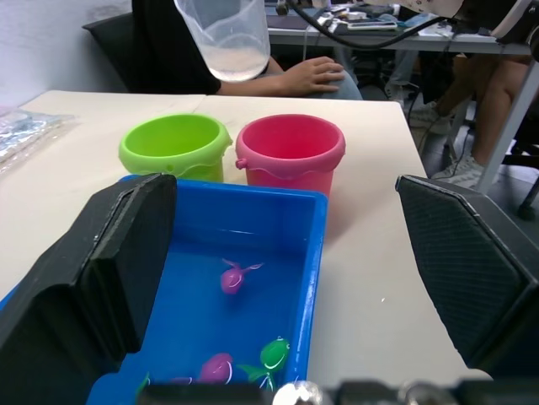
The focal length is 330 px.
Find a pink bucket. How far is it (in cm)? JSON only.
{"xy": [274, 159], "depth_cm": 30.6}
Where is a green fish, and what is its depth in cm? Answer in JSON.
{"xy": [274, 356], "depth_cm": 22.7}
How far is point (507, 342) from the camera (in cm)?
6.0
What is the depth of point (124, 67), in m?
0.851
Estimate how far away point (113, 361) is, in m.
0.067
